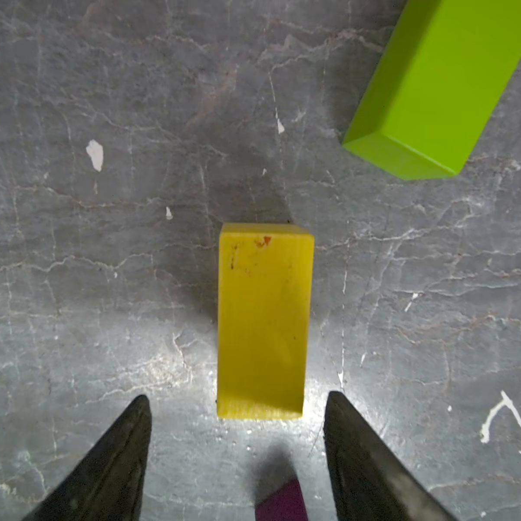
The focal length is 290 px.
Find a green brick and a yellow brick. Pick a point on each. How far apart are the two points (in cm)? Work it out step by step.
Green brick: at (457, 44), depth: about 8.0 cm
Yellow brick: at (266, 254), depth: about 9.0 cm
Gap across the image: about 7.5 cm
Depth gap = 9.0 - 8.0 = 1.0 cm
Straight-line distance = sqrt(gap across the image^2 + depth gap^2) = sqrt(7.5^2 + 1.0^2) = 7.6 cm
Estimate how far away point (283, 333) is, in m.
0.094
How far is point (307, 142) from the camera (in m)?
0.112
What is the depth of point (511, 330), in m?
0.127
